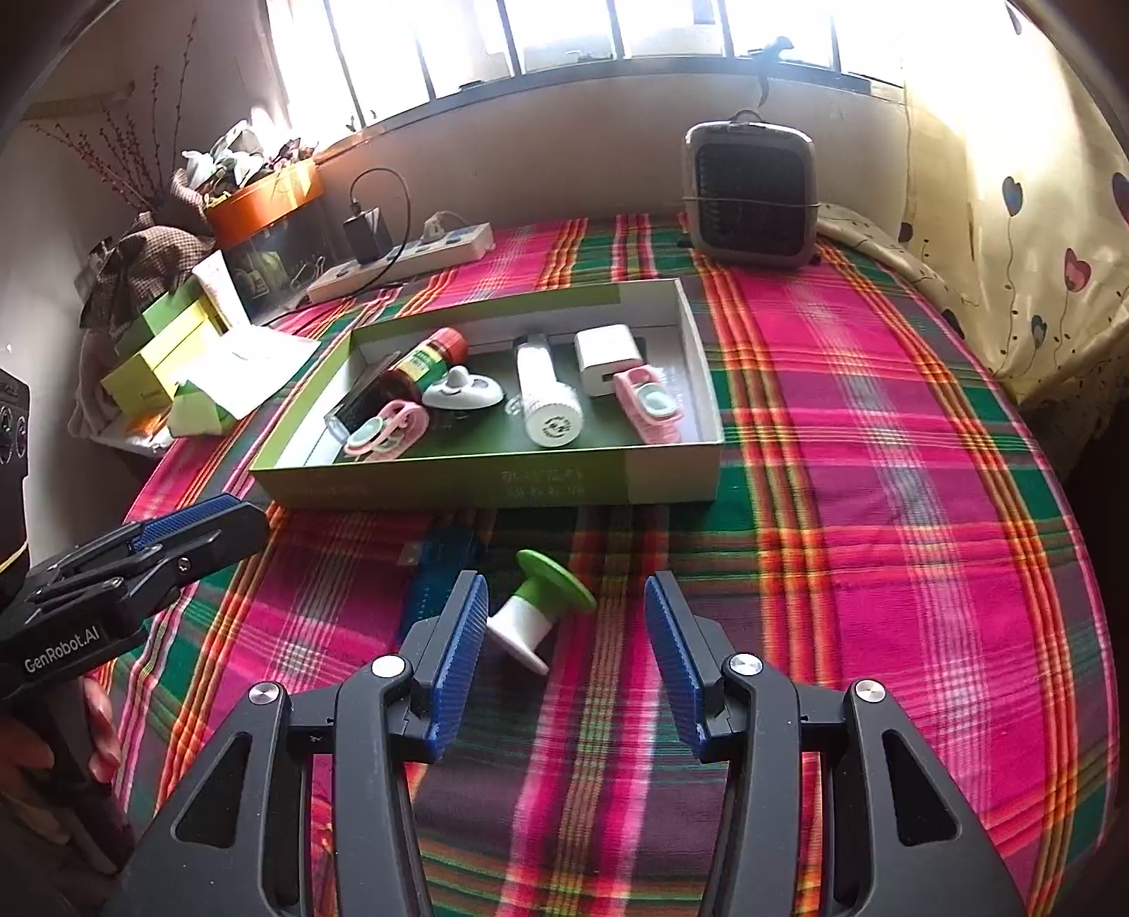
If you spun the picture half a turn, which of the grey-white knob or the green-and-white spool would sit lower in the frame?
the grey-white knob

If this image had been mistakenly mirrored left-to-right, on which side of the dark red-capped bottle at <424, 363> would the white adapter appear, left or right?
left

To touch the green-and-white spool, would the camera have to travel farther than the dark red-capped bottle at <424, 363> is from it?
no

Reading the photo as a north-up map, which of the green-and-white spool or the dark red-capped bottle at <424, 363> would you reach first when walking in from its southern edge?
the green-and-white spool

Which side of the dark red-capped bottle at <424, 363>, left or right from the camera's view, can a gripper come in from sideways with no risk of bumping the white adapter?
left

